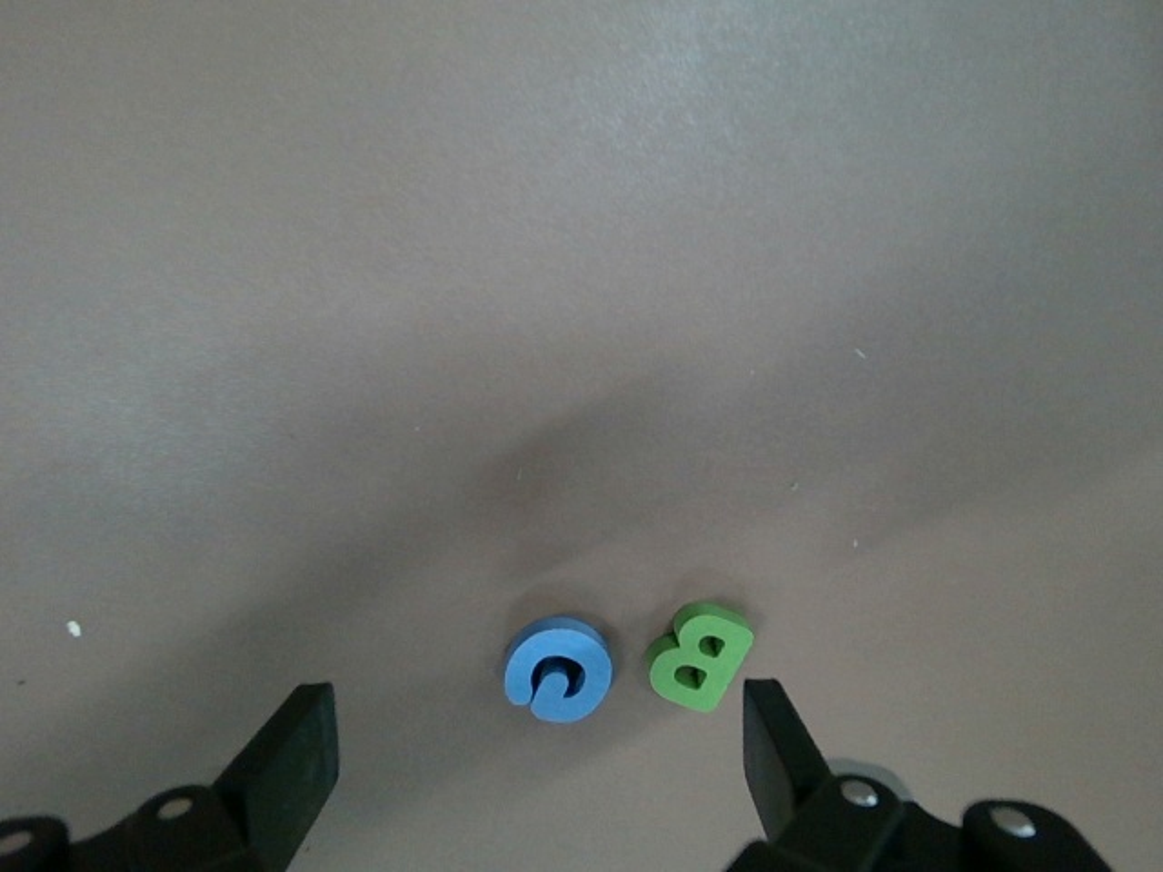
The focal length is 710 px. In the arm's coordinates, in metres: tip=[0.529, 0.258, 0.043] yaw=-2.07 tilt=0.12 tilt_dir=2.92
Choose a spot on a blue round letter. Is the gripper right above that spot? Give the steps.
Blue round letter: at (553, 669)
Spot straight below the gripper: (542, 600)
Offset right in the picture ≈ 0.003 m
Offset up in the picture ≈ -0.020 m
Picture right, in the arm's axes = (cos(yaw), sin(yaw)) = (cos(-2.07), sin(-2.07)) = (-0.479, -0.878)
Picture up, in the arm's axes = (-sin(yaw), cos(yaw)) = (0.878, -0.479)
Move = offset right * picture right + offset up * picture up = 0.003 * (-0.479, -0.878) + (-0.020) * (0.878, -0.479) = (-0.019, 0.007) m
Target = tip + move = (0.529, 0.258) + (-0.019, 0.007) = (0.510, 0.265) m
Distance to move = sqrt((-0.019)^2 + 0.007^2) = 0.02025 m
Lined up (within 0.02 m)? 0.02025 >= 0.02, so no
